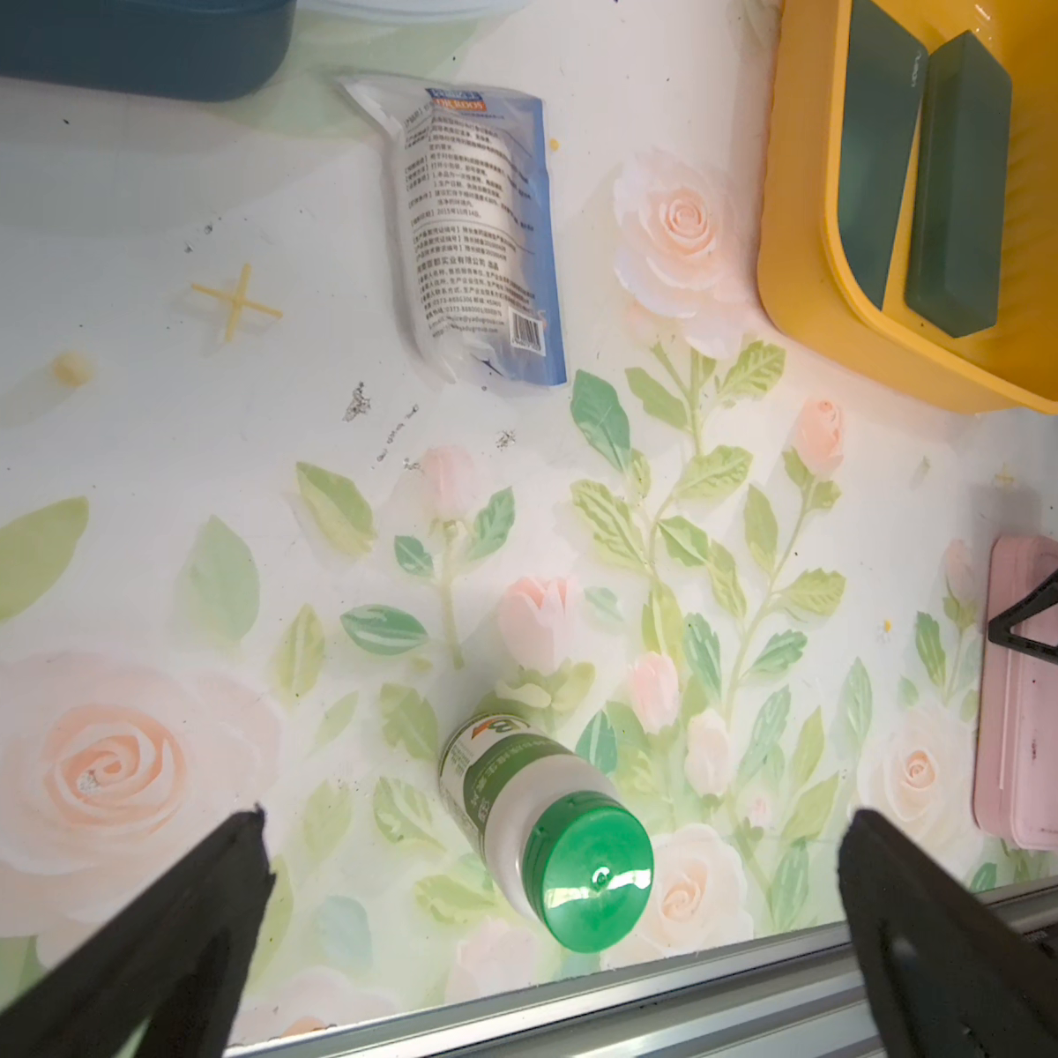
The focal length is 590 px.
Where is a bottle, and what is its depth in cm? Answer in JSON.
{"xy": [558, 839], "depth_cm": 17.8}
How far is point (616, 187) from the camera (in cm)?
32.9
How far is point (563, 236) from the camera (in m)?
0.31
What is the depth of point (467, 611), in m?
0.28
